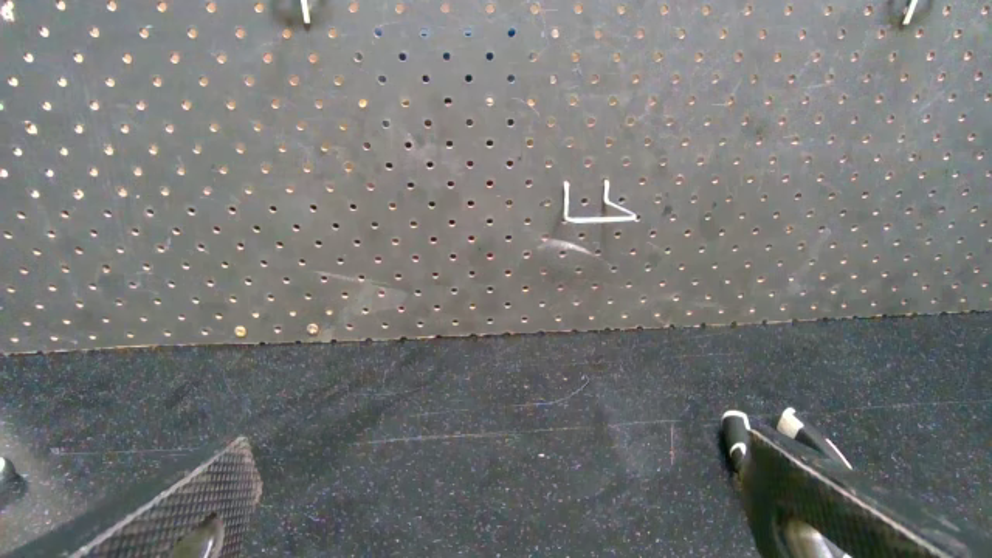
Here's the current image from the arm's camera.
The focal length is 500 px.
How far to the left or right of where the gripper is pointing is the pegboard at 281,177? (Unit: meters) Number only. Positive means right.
-0.146
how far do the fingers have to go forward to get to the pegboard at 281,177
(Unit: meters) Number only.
0.235
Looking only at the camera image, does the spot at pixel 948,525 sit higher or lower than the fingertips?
lower
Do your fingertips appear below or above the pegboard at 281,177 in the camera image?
below
